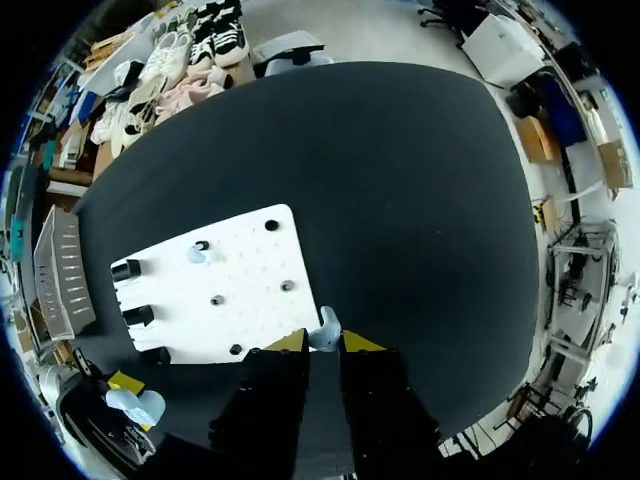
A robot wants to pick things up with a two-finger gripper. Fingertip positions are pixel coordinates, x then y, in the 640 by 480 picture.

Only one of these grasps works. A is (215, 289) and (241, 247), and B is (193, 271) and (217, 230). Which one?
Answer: B

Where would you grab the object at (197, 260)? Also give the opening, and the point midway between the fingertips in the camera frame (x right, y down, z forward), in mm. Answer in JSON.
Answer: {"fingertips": [[194, 234], [218, 268]], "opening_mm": 46, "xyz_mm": [-121, 0, 192]}

